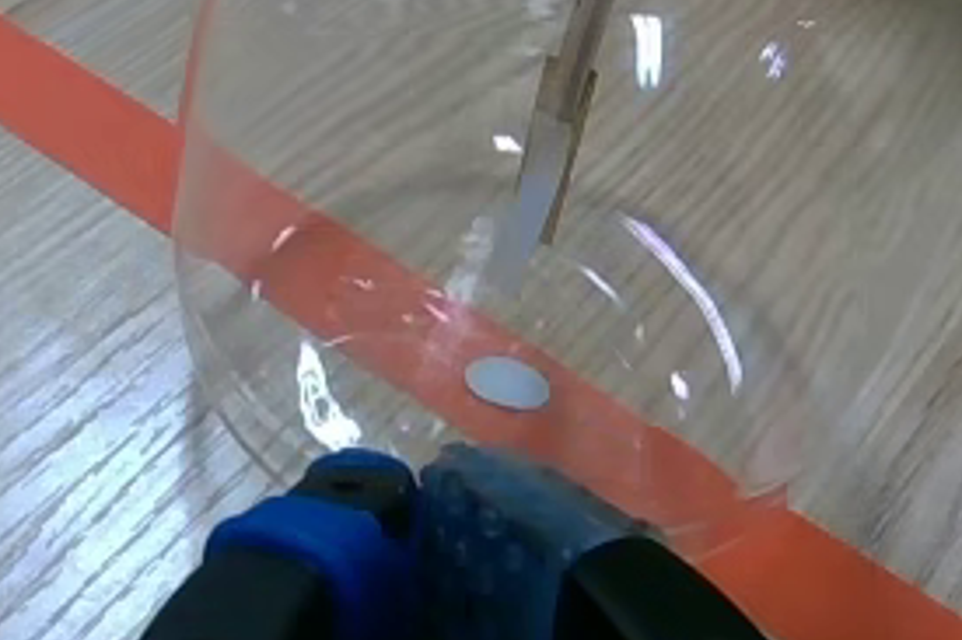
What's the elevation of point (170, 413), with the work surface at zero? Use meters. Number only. 0.000
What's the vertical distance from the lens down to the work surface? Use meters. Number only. 0.162
